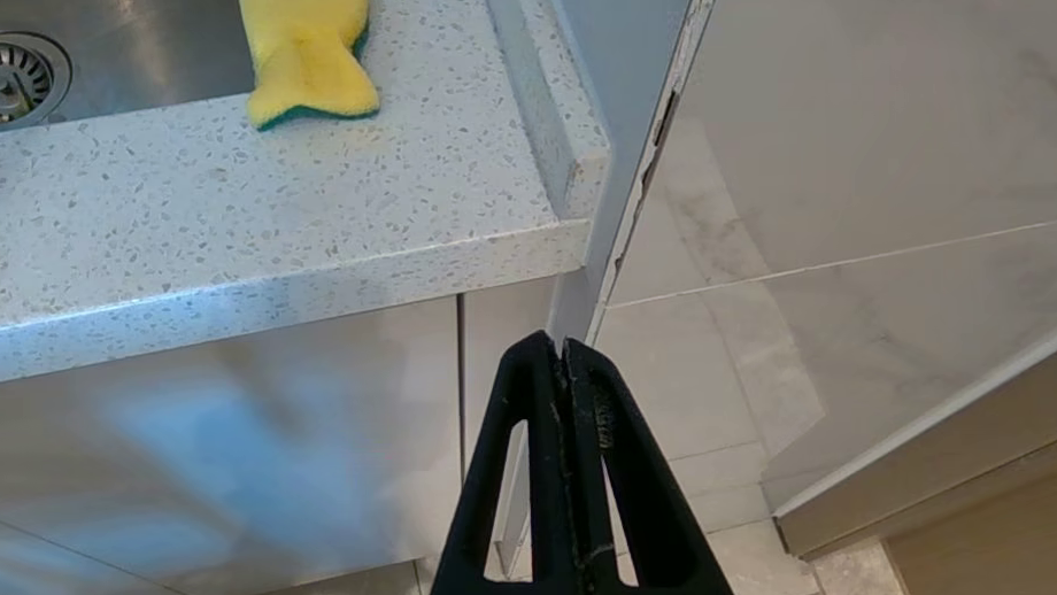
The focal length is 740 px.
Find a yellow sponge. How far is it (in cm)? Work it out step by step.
Position in the image: (308, 45)
Opposite edges: (249, 52), (360, 43)
Size in pixels = sqrt((360 - 249)**2 + (52 - 43)**2) = 111 px
Actual size ~ 4.9 cm
Distance = focal length * actual size / size in pixels = 740 * 4.9 / 111 = 32.7 cm
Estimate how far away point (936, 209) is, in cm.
34.1
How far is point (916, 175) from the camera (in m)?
0.31
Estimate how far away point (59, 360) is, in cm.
29.7
